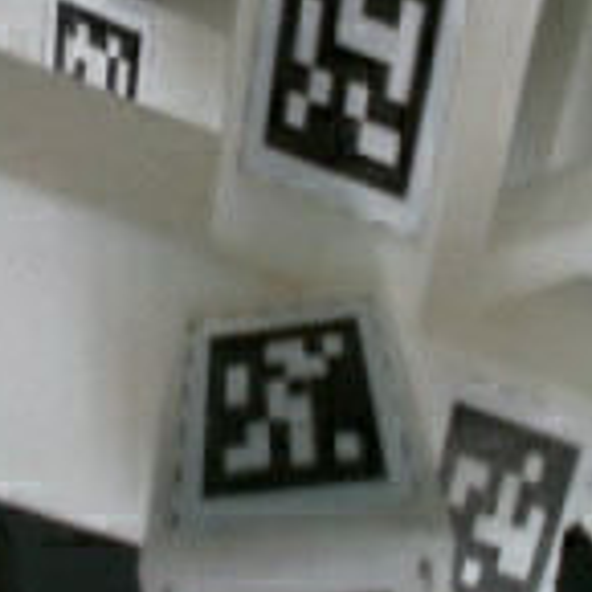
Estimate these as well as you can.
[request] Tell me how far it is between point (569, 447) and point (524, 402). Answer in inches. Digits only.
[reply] 0.3
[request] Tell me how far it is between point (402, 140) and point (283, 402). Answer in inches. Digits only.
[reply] 1.0
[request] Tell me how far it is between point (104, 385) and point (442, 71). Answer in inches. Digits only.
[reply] 2.1
